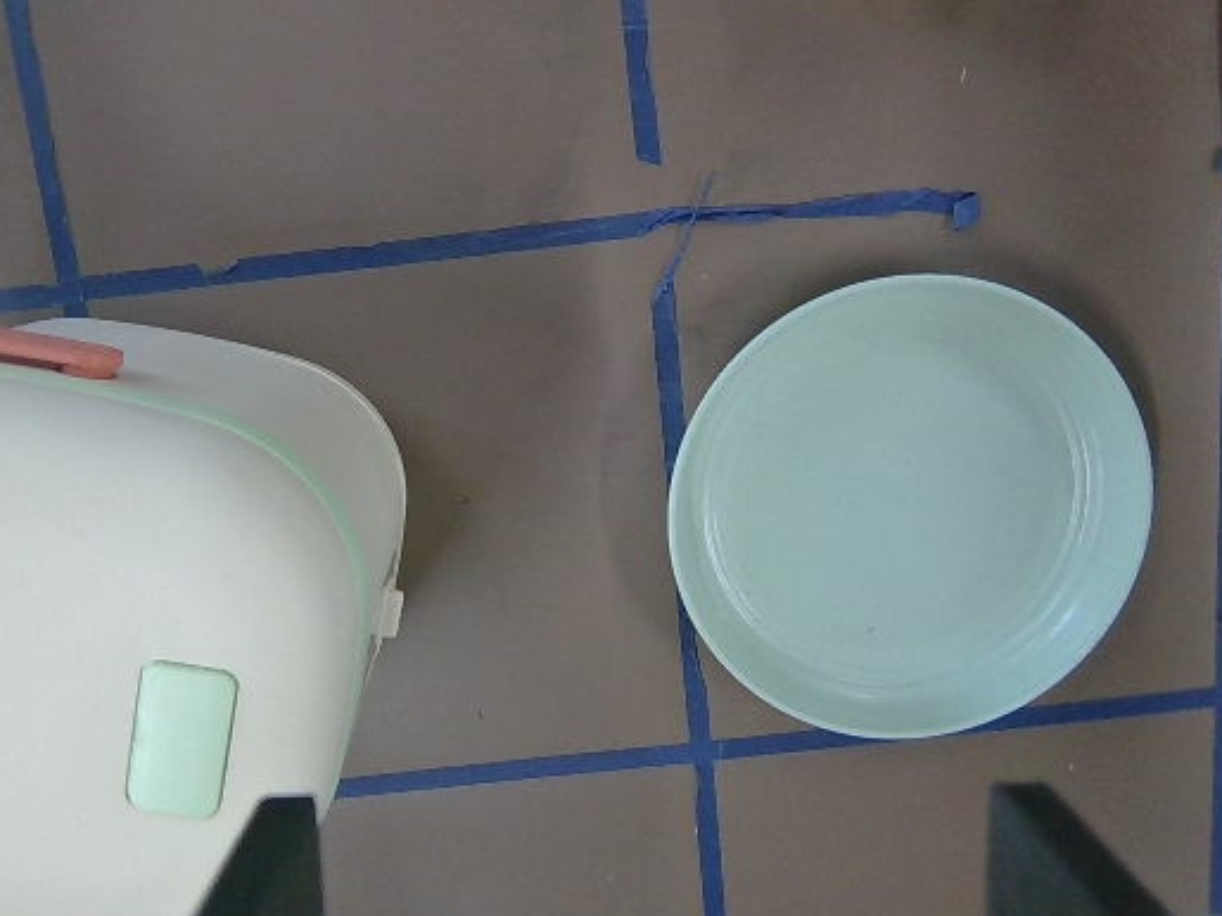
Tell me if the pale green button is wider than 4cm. nope
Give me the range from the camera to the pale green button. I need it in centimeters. 29.6cm
